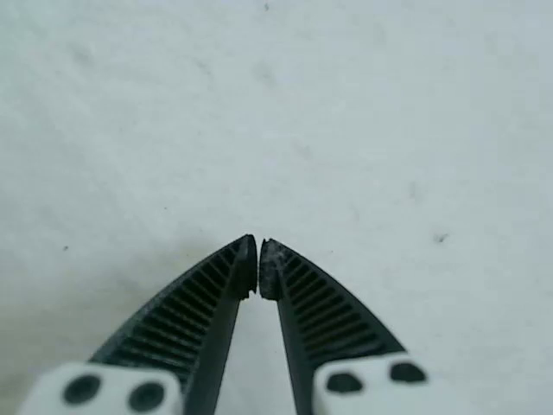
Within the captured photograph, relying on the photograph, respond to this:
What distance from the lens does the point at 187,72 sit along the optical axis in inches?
6.03

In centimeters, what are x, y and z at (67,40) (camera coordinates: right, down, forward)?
(-7.5, -5.9, 14.5)

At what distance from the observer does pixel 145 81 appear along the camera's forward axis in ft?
0.491

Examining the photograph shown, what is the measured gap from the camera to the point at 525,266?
0.182 metres

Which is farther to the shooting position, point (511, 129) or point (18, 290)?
point (511, 129)

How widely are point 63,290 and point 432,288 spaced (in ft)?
0.483

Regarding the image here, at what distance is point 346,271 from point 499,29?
140mm

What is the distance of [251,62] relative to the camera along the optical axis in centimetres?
15.9

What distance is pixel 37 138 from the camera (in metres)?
0.140

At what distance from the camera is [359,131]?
0.167 meters

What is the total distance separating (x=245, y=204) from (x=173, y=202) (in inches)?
1.09

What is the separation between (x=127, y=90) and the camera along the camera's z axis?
5.82 inches

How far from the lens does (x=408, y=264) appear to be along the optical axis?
0.168 metres

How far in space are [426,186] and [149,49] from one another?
12.7 cm

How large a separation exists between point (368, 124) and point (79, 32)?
11.9 centimetres

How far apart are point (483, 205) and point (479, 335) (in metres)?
0.058

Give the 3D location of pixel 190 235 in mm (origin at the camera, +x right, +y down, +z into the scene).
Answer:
(-31, 13, 148)

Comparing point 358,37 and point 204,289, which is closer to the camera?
point 204,289

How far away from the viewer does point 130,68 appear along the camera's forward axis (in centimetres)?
14.9

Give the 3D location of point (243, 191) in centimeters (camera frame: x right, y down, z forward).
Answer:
(-1.1, -0.4, 15.4)
